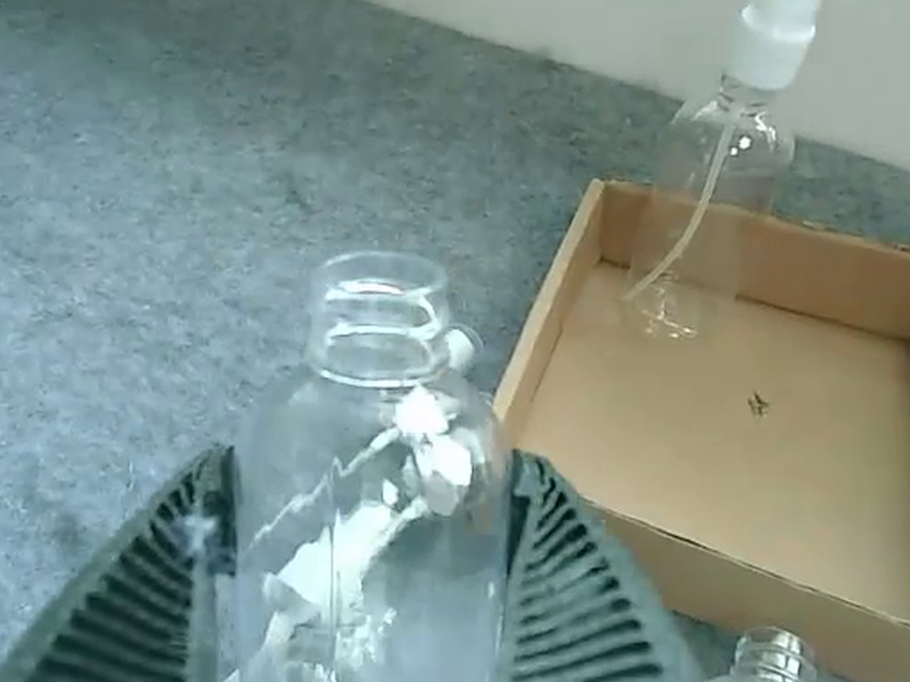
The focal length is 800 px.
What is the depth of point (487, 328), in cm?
32.7
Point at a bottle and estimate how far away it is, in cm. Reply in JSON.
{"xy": [723, 155], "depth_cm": 27.0}
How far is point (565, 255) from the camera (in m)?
0.295
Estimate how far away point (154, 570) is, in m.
0.096
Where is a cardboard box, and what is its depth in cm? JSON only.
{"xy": [791, 511], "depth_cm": 26.7}
